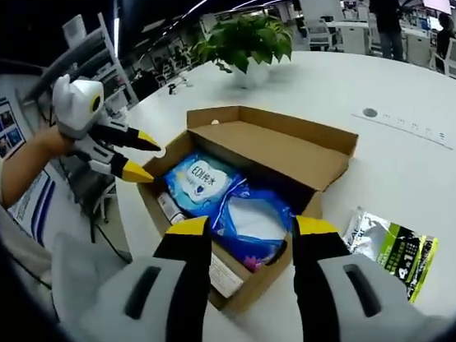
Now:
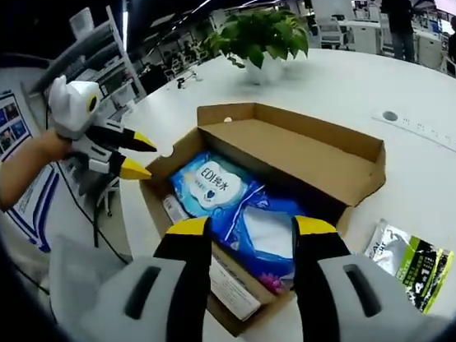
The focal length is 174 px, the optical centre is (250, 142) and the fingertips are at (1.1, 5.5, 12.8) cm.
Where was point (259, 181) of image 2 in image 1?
[242, 174]
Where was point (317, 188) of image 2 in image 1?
[292, 178]
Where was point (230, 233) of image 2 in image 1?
[216, 221]
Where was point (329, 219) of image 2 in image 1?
[301, 203]
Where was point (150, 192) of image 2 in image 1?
[147, 192]
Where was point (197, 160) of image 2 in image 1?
[187, 160]
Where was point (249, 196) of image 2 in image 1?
[233, 187]
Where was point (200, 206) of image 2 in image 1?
[191, 201]
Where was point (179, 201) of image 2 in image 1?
[172, 197]
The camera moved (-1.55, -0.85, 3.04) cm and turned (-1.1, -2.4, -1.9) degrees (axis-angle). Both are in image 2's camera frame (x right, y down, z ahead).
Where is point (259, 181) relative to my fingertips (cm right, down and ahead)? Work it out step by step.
Match in image 1: (242, 174)
Lens distortion: small
Without the rotation = (242, 174) rotated by (1.1, 2.4, 1.9) degrees = (248, 170)
Parallax in x = 248 - 259 = -11 px
Pixels from centre = 248 - 250 = -2 px
Depth = (focal length * move right - pixels from centre * move ahead) / parallax = (174 * (-1.55) - (-2) * 3.04) / (-11) = (-269.7 - (-6.08)) / (-11) = -263.62 / (-11) = 24.0 cm
Right of the camera = (x - centre x) * depth / focal length = (259 - 250) * 24.0 / 174 = 1.2 cm
Down from the camera = (y - centre y) * depth / focal length = (181 - 142) * 24.0 / 174 = 5.4 cm
From the fingertips = (right, down, depth) - fingertips = (1.2, 5.4, 24.0) - (1.1, 5.5, 12.8) = (0.1, -0.1, 11.2) cm
Would closing now pinch that exact spot? no
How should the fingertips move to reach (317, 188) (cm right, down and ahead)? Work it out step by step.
Match in image 1: (292, 178)
Lens distortion: too large to triangulate
Estimated depth ~ 15.7 cm
Right of the camera ~ 6.5 cm
Down from the camera ~ 4.5 cm
From the fingertips = (right, down, depth) - fingertips = (6.5, 4.5, 15.7) - (1.1, 5.5, 12.8) = (5.4, -1.0, 2.9) cm
Would closing now pinch that exact spot? no
